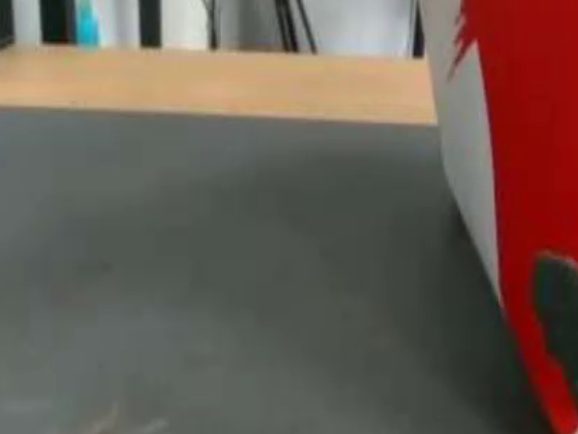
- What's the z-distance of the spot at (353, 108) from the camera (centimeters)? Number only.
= 61.2
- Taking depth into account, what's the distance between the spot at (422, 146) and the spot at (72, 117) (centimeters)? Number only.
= 27.8
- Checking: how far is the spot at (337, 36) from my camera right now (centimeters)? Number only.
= 300.0
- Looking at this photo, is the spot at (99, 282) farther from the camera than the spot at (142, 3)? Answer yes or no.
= No
